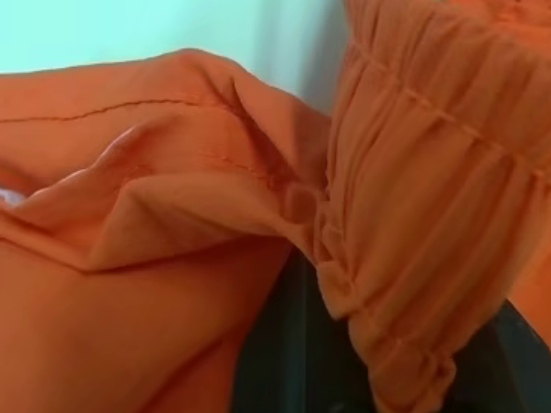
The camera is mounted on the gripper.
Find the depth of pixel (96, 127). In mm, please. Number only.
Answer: 98
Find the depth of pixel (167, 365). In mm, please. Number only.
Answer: 81
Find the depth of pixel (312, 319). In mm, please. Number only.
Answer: 63
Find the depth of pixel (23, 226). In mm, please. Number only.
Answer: 93
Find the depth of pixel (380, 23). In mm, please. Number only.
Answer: 63
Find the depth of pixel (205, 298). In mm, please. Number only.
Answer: 84
